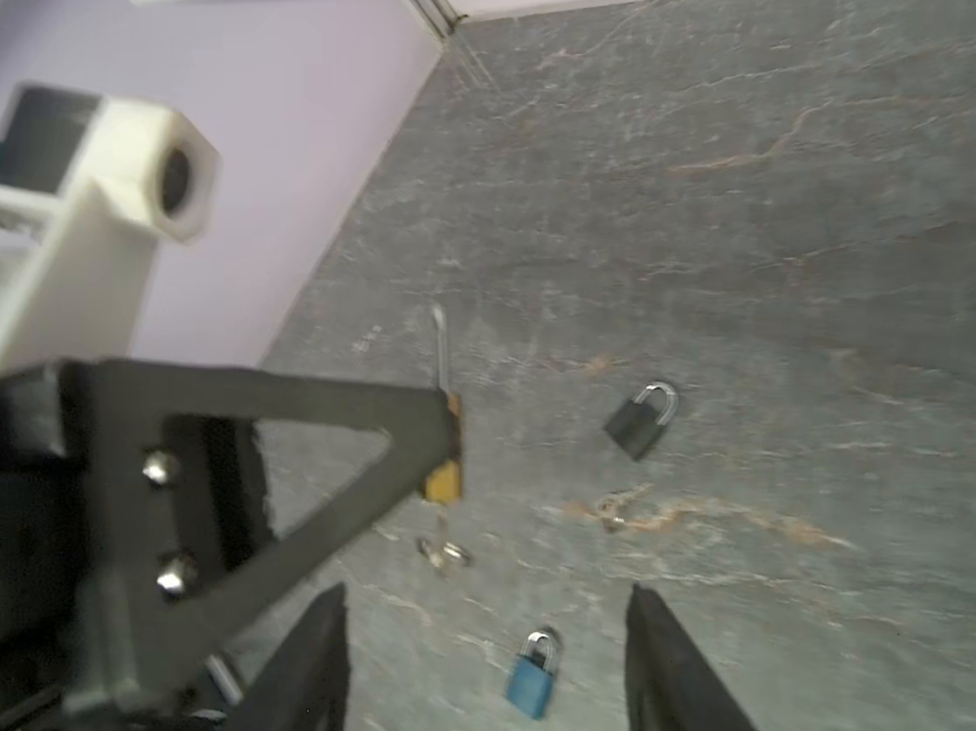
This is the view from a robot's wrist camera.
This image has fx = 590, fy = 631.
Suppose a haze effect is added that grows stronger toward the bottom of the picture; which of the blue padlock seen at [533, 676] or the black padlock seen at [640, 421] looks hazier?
the blue padlock

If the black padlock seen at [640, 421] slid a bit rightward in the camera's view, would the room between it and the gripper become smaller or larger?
larger

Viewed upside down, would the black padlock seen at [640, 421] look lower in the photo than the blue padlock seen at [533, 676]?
yes

